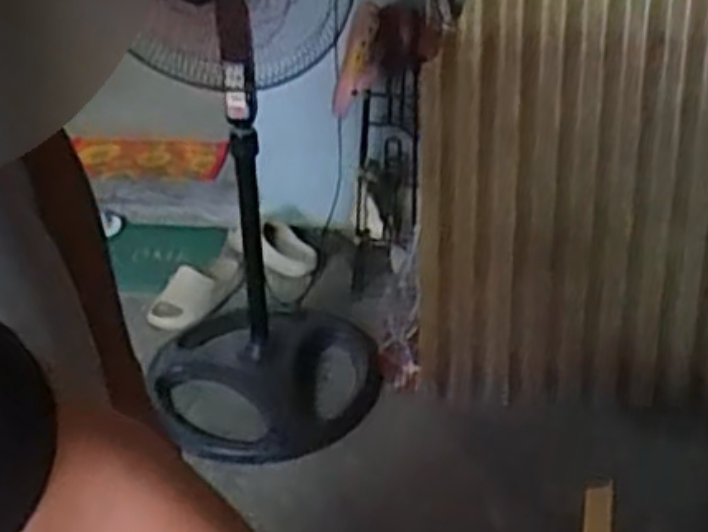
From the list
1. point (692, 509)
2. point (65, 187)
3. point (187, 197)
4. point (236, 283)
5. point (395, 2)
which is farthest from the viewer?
point (187, 197)

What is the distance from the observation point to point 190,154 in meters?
2.90

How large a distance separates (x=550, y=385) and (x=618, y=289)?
23.6cm

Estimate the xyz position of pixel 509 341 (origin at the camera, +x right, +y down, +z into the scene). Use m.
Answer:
(0.317, 0.153, 1.947)

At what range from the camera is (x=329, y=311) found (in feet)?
7.07

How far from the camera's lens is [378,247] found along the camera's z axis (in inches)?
91.30

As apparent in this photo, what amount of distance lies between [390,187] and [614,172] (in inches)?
23.10

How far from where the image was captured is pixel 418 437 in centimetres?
196.0

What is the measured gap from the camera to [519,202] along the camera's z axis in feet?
6.16

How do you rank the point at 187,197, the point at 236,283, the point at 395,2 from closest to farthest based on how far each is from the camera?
the point at 395,2 < the point at 236,283 < the point at 187,197

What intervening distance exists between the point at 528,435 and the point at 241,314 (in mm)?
674

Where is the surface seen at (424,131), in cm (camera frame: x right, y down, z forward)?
(15.3, -28.9, 205.5)

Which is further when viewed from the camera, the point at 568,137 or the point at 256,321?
the point at 256,321

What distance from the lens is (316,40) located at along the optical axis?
1.62 metres

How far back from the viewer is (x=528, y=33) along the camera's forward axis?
1620 mm

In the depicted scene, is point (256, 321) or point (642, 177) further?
point (256, 321)

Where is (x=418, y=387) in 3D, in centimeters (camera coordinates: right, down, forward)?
(13.5, 25.2, 200.5)

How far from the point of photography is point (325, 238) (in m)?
2.42

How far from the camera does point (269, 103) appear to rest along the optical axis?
7.656 ft

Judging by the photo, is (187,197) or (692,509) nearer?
(692,509)

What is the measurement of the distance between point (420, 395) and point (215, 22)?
0.86m

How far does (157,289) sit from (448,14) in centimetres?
101.1

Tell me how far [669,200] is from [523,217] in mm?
283
